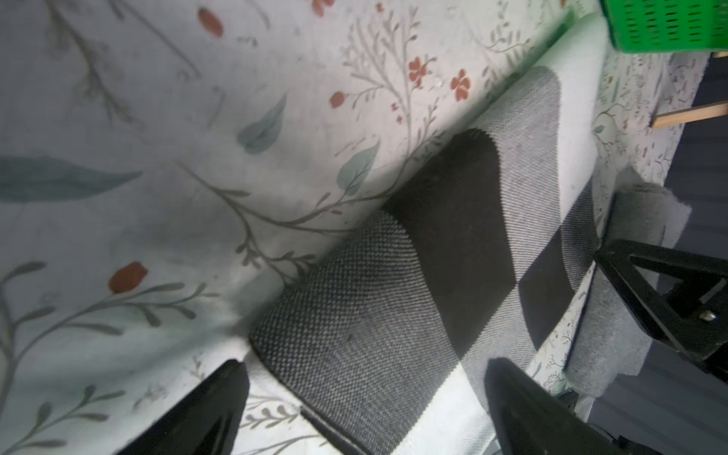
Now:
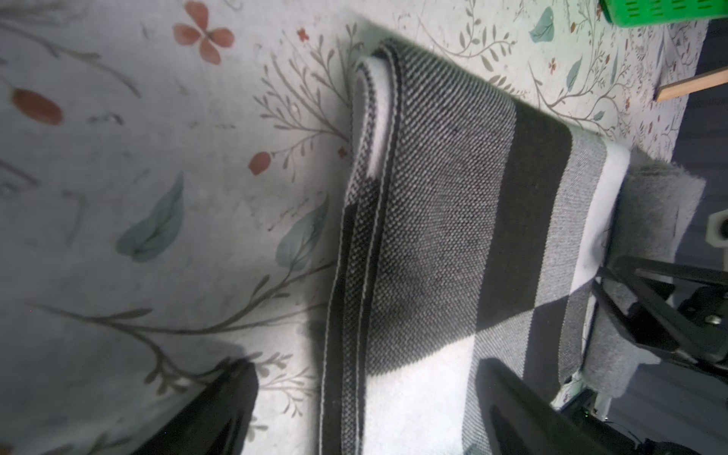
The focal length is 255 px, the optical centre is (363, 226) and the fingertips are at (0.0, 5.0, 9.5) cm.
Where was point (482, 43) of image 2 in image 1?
[508, 42]
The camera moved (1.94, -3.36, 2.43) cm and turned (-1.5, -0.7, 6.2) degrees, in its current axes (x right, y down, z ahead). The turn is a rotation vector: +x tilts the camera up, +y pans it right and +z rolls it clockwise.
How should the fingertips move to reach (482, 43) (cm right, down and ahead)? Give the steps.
Match in image 1: (508, 42)
Lens distortion: small, but non-square pixels can throw off triangulation
Estimated depth ≈ 13.8 cm
Right of the camera ≈ 6.4 cm
Down from the camera ≈ -9.3 cm
From the fingertips = (right, down, depth) - fingertips = (6.4, -9.3, 13.8) - (0.0, 5.0, 9.5) = (6.4, -14.3, 4.3) cm
Is that point where the fingertips would close? no
